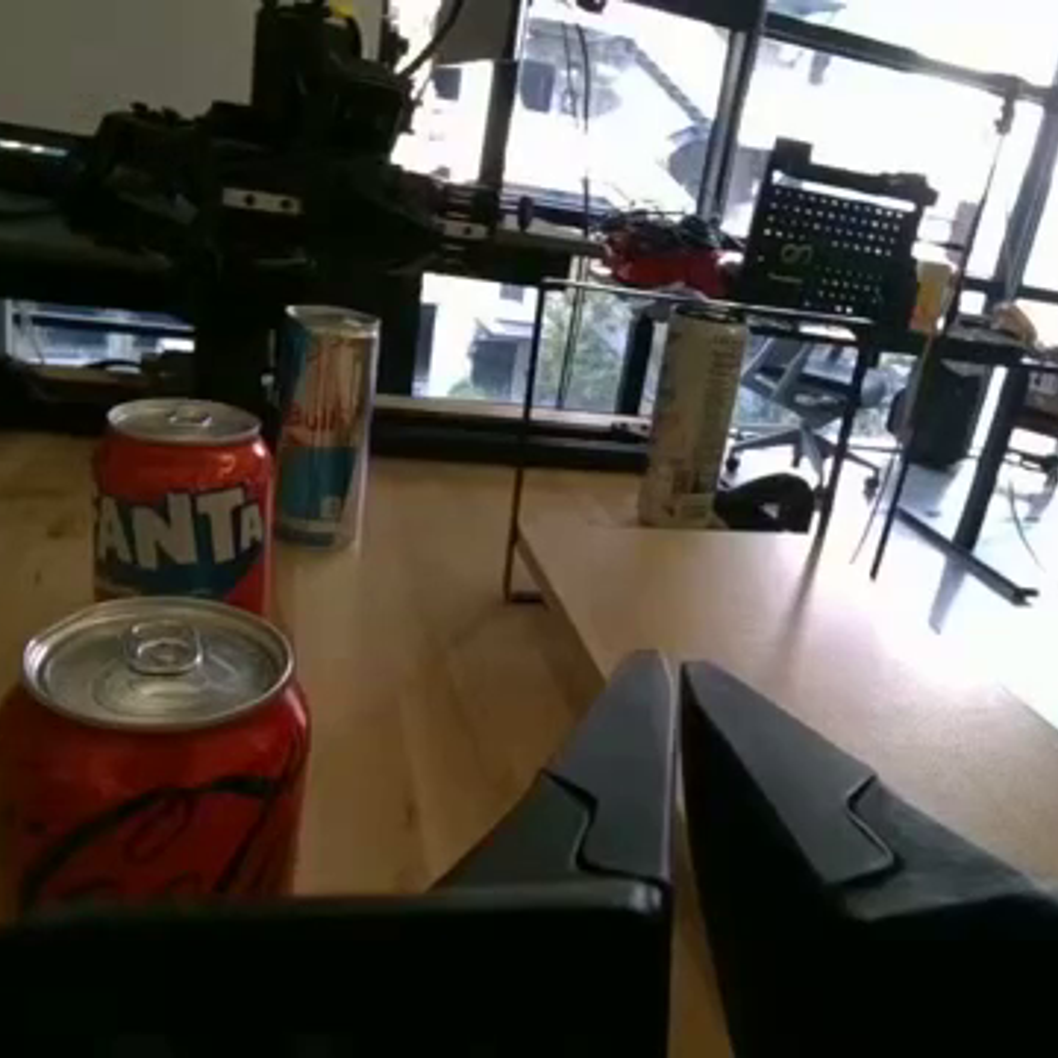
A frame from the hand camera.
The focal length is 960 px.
object width the blue-and-silver can at pixel (330, 336): 1.9 inches
the blue-and-silver can at pixel (330, 336) actual length: 5.5 inches
nearer item, the tall white can at pixel (700, 365) vs the blue-and-silver can at pixel (330, 336): The blue-and-silver can
